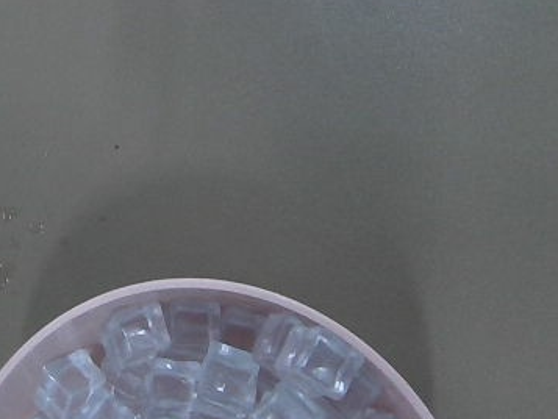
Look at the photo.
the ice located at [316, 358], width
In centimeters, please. 2.8 cm
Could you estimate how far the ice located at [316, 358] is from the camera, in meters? 0.274 m
